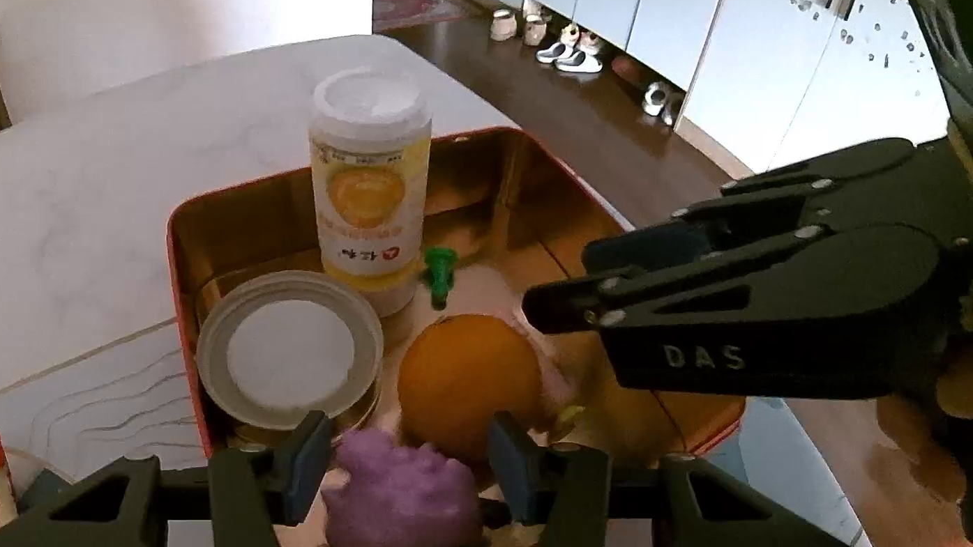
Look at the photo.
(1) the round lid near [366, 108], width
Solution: 4.0 centimeters
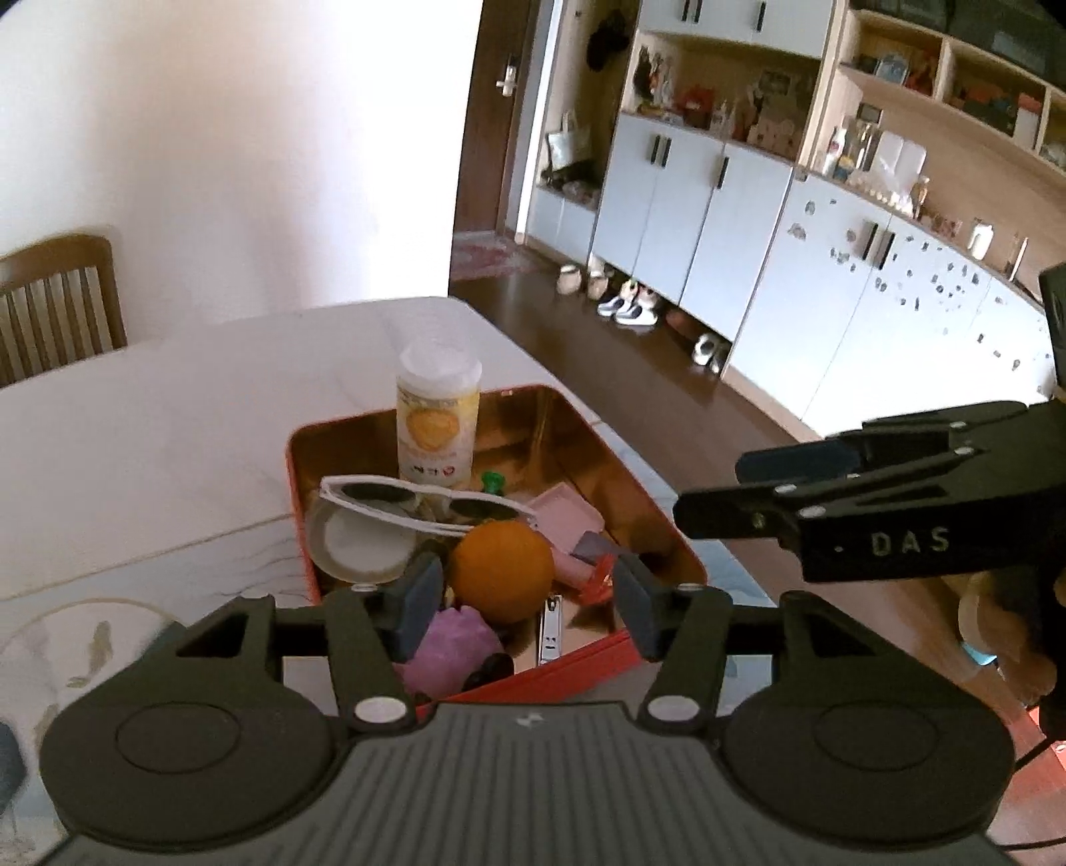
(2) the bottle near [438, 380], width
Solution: 4.2 centimeters
